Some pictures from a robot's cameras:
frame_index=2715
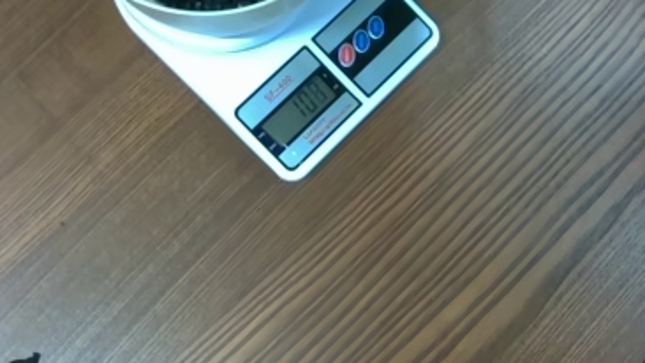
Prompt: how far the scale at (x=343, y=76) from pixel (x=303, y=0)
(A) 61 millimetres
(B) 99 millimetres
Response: (A)

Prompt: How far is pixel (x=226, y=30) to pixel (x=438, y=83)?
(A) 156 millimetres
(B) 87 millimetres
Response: (A)

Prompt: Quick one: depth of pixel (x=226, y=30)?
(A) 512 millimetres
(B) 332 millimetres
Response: (B)

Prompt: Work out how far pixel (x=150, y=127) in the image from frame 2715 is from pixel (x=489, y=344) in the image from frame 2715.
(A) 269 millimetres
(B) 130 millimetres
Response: (A)

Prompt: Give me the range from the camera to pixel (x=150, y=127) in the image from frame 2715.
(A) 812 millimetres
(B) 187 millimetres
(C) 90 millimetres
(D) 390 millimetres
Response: (D)

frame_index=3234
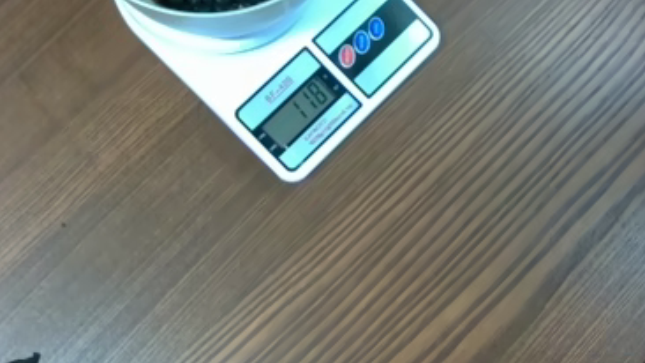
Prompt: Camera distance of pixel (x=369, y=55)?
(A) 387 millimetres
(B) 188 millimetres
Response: (A)

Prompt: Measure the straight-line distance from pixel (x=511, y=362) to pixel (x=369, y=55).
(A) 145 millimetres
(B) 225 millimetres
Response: (B)

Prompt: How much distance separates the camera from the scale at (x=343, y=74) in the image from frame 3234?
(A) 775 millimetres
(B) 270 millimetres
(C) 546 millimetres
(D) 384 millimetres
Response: (D)

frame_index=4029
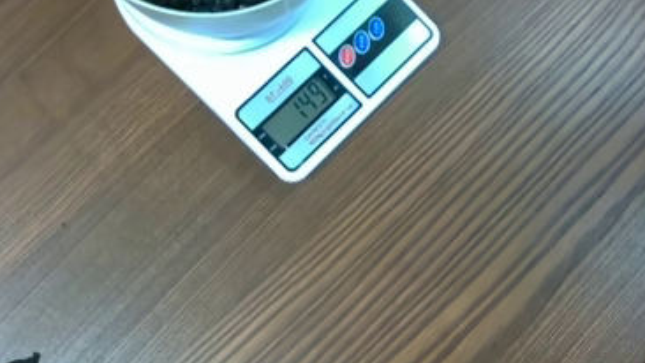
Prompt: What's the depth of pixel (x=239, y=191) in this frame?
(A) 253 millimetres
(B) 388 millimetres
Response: (B)

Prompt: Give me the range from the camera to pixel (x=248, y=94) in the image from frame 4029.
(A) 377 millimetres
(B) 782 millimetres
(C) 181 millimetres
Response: (A)

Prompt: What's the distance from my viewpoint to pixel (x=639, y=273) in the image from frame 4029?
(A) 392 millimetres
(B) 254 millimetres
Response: (A)

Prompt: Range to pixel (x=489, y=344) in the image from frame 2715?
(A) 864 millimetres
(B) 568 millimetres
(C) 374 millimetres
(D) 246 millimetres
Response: (C)

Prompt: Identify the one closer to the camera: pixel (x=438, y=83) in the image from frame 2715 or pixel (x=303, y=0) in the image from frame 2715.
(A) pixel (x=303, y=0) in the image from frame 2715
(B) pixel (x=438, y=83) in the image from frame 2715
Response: (A)

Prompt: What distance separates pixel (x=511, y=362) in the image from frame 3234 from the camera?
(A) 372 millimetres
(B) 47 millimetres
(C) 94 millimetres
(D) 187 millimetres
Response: (A)

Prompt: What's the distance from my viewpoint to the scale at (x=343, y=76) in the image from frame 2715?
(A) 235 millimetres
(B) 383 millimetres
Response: (B)

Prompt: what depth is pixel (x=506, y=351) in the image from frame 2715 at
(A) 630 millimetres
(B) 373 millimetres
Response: (B)

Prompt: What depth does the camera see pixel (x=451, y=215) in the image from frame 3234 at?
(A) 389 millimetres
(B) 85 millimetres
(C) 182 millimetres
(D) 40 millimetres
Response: (A)

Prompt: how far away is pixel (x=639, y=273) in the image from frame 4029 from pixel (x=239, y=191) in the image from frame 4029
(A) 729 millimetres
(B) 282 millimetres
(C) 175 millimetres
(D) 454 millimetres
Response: (B)

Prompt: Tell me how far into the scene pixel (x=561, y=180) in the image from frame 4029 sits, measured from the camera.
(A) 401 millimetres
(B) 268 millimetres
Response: (A)

